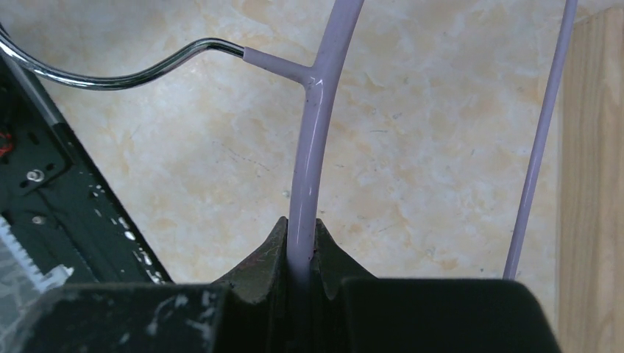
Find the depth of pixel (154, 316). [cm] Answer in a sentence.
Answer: The estimated depth of pixel (154, 316) from the camera is 3.1 cm.
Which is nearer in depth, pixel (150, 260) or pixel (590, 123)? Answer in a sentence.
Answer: Weighing pixel (150, 260) against pixel (590, 123) for camera distance, the nearer is pixel (590, 123).
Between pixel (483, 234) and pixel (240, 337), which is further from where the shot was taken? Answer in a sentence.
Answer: Ranking pixel (240, 337) and pixel (483, 234) by depth, the farther comes out as pixel (483, 234).
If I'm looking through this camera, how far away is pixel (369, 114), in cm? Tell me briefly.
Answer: The distance from the camera to pixel (369, 114) is 34.1 cm.
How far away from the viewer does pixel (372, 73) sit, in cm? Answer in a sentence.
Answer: As far as I can tell, pixel (372, 73) is 33.7 cm from the camera.
